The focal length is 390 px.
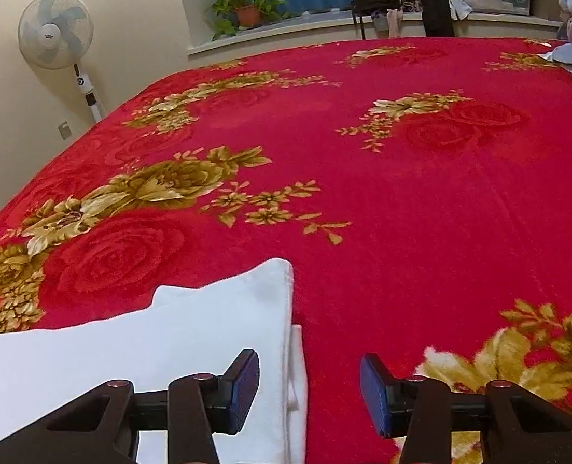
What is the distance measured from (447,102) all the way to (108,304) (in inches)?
26.24

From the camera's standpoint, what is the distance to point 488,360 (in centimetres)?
23.4

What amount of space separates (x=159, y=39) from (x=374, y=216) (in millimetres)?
1932

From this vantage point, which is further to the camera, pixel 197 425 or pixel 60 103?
pixel 60 103

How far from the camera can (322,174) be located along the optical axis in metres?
0.499

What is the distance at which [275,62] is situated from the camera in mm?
1211

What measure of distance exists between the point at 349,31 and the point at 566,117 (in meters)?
1.456

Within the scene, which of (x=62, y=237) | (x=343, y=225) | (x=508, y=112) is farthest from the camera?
(x=508, y=112)

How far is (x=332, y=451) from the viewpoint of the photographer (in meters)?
0.208

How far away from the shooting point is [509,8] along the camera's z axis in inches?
60.48

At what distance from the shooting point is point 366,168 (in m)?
0.493

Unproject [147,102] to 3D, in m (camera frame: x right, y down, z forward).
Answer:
(-0.446, -0.421, 1.152)

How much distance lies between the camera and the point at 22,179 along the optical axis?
5.328 ft

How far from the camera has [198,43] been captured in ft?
6.358

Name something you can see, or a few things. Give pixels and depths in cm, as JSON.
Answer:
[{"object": "red flowered blanket", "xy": [418, 212], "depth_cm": 39.3}]

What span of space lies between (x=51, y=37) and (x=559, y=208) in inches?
82.62

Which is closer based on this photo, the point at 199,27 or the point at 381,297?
the point at 381,297

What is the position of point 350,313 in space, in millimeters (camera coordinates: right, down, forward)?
(51, 63, 298)
